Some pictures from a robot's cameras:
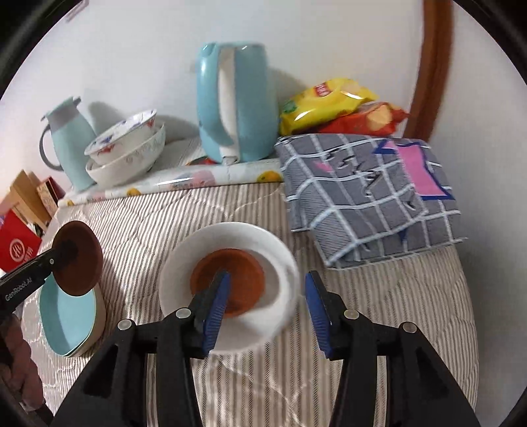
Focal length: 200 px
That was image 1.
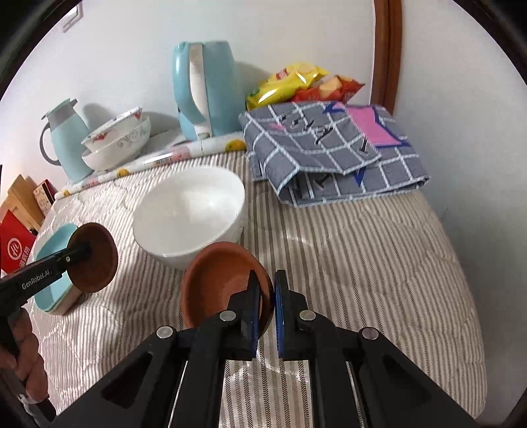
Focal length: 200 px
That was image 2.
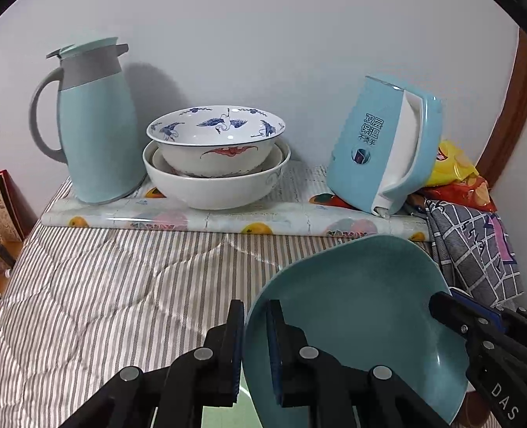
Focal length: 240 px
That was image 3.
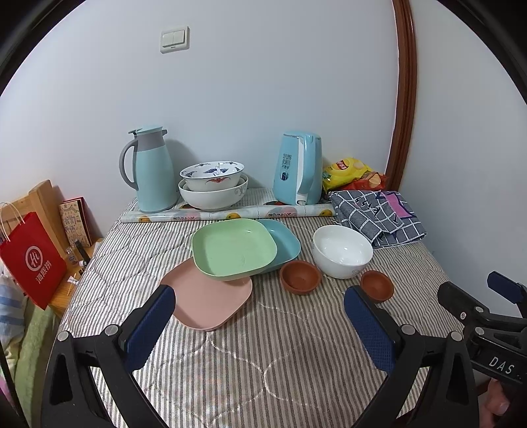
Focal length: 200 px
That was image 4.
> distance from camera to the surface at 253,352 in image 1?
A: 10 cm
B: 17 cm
B
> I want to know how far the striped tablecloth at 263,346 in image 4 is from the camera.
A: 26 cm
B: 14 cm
A
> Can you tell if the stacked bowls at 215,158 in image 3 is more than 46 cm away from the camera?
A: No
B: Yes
A
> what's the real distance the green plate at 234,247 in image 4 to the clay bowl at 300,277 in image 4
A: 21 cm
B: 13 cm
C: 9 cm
B
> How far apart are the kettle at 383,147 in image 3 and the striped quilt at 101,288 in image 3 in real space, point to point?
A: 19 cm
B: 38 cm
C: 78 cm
B
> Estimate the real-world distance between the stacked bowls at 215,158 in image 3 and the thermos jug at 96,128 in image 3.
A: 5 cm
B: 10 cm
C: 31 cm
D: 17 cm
D
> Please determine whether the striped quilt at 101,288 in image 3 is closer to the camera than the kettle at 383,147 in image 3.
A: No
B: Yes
B
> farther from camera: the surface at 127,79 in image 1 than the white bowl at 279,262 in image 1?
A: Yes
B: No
A
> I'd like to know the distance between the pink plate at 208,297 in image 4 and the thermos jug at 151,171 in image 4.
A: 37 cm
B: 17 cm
A
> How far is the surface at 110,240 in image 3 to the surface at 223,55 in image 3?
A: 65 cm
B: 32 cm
B
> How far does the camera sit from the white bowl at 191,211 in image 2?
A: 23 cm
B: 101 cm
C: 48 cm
A
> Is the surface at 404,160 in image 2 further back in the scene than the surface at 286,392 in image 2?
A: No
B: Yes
B
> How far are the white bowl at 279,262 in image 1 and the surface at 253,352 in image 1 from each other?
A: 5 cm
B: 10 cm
B
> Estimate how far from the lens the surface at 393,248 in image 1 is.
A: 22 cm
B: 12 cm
A
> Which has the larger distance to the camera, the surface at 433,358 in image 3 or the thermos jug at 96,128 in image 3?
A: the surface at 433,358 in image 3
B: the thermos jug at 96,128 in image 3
B
